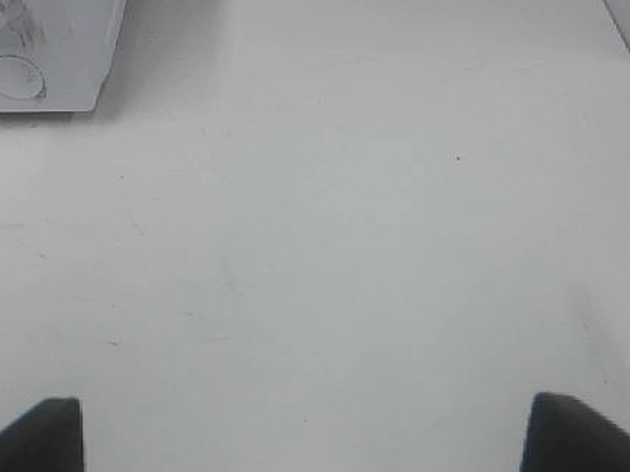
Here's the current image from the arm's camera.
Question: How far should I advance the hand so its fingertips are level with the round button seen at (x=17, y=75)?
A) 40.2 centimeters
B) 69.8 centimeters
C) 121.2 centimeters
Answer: A) 40.2 centimeters

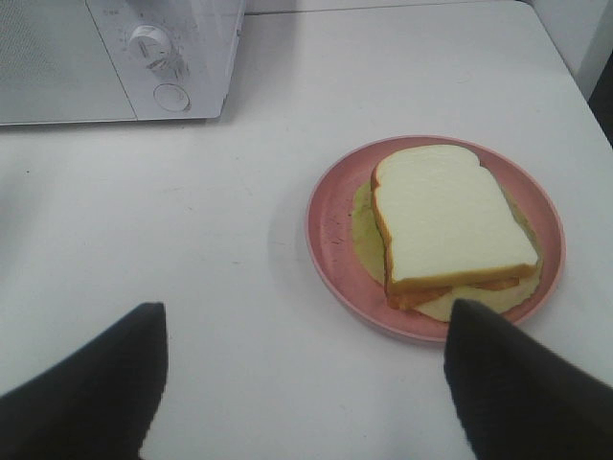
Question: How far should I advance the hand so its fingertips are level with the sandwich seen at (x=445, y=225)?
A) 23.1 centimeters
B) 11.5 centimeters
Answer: A) 23.1 centimeters

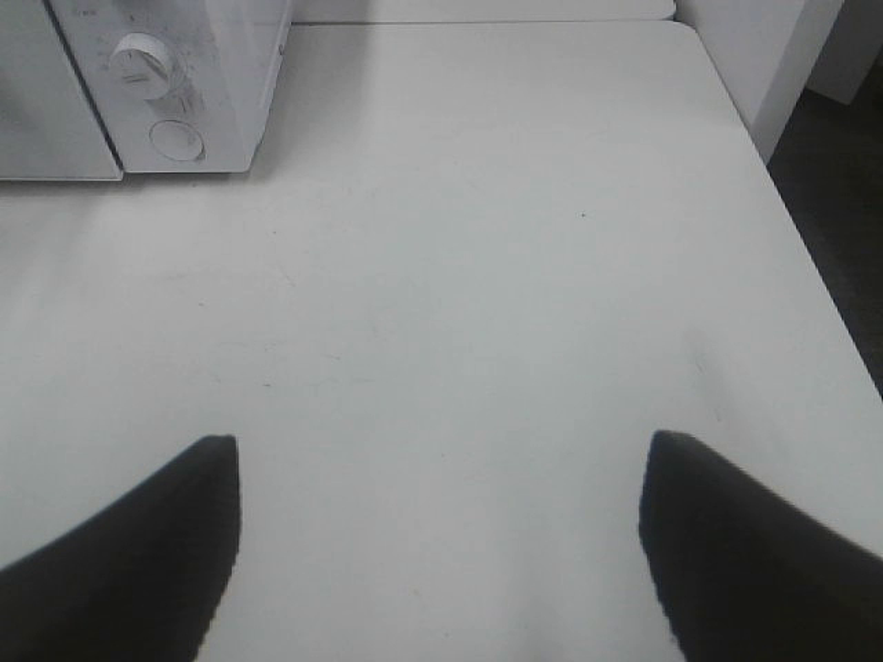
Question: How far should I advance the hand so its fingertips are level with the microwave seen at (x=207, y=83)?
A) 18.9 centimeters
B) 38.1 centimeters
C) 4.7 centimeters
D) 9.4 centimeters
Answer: B) 38.1 centimeters

